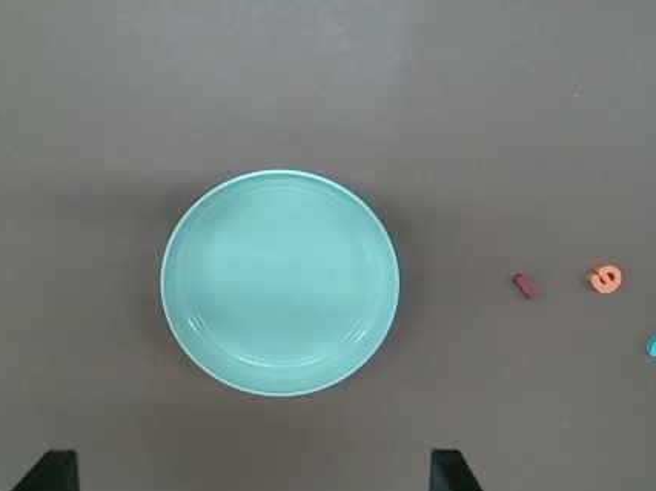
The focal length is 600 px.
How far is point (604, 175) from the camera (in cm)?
50.3
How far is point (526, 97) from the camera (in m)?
0.49
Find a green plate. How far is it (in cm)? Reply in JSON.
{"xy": [280, 281], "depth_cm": 51.7}
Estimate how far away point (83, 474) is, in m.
0.56
